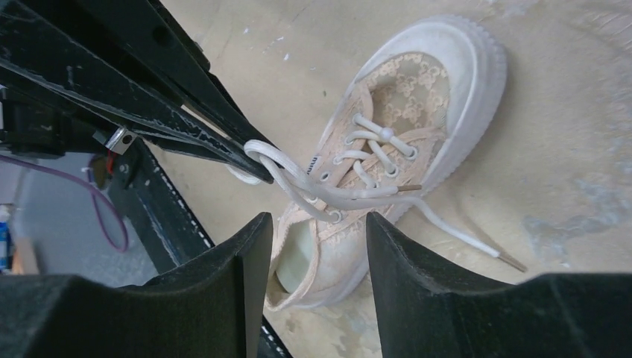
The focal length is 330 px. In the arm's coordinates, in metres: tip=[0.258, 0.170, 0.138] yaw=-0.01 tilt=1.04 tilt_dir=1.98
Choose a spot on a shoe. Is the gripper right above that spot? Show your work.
Shoe: at (409, 122)
Spot straight below the gripper: (401, 206)
Error right in the picture ≈ 0.010 m
Error up in the picture ≈ 0.057 m
Picture right, in the arm's axes = (cos(yaw), sin(yaw)) = (cos(-0.01), sin(-0.01)) = (1.000, -0.010)
Picture up, in the arm's axes = (-sin(yaw), cos(yaw)) = (0.010, 1.000)
Move = error right × picture right + error up × picture up = 0.010 × (1.000, -0.010) + 0.057 × (0.010, 1.000) = (0.011, 0.057) m
New position = tip + move = (0.258, 0.170) + (0.011, 0.057) = (0.269, 0.227) m
Length of the move = √(0.011² + 0.057²) = 0.058 m
Lined up (within 0.02 m)? 0.058 ≥ 0.02, so no
